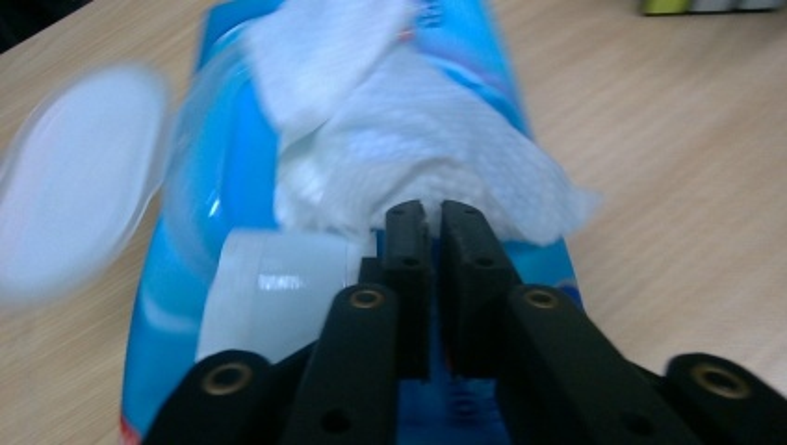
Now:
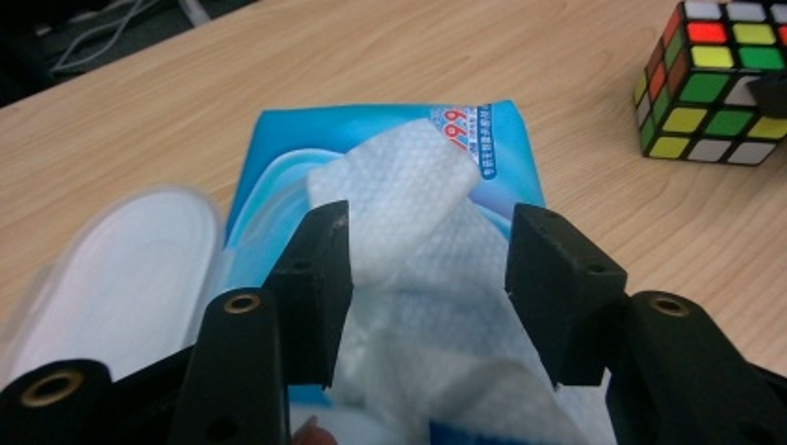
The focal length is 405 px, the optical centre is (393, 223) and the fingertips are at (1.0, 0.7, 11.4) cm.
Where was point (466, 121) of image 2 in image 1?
out of view
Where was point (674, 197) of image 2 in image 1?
[674, 55]
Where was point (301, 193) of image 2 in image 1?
[245, 47]
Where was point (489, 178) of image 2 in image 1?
[437, 26]
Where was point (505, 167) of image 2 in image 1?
[454, 14]
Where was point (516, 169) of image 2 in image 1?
[464, 15]
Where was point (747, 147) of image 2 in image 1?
out of view
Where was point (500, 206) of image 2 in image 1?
[449, 53]
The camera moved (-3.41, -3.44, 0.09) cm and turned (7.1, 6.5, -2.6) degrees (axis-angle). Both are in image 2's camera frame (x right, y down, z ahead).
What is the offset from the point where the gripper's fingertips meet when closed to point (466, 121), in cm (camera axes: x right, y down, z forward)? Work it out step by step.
In image 1: out of view, so can't triangulate
Depth by eye ≈ 15.9 cm
Right of the camera = (x - centre x) · depth / focal length = (466 - 393) · 15.9 / 405 = 2.9 cm
Down from the camera = (y - centre y) · depth / focal length = (121 - 223) · 15.9 / 405 = -4.0 cm
Offset = (right, down, depth) - fingertips = (2.9, -4.0, 15.9) - (1.0, 0.7, 11.4) = (1.9, -4.7, 4.5) cm
Would closing now pinch that exact spot? no
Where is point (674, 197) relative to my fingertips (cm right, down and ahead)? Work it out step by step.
In image 1: (674, 55)
Lens distortion: small
Corrected for the turn = (674, 55) rotated by (-7.1, -6.5, 2.6) degrees = (607, 131)
Shift in x = 607 - 674 = -67 px
Pixels from centre = 607 - 393 = 214 px
Depth = (focal length · move right - pixels from centre · move ahead) / shift = (405 · (-3.41) - 214 · 0.09) / (-67) = (-1381.05 - 19.26) / (-67) = -1400.31 / (-67) = 20.9 cm
Right of the camera ≈ 14.7 cm
Down from the camera ≈ -1.3 cm
Offset = (right, down, depth) - fingertips = (14.7, -1.3, 20.9) - (1.0, 0.7, 11.4) = (13.7, -2.0, 9.5) cm
Would closing now pinch that exact spot? no
